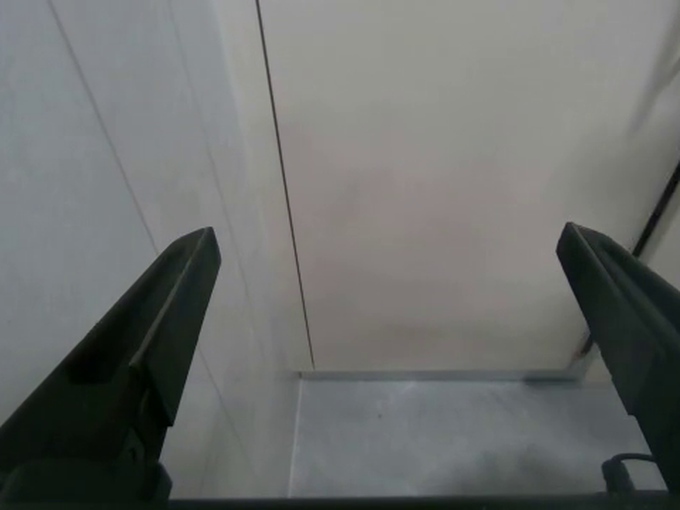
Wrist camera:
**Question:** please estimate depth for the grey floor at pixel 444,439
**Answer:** 0.716 m

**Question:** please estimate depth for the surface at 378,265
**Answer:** 0.551 m

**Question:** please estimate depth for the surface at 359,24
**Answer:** 0.357 m

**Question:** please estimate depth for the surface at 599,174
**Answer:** 0.459 m

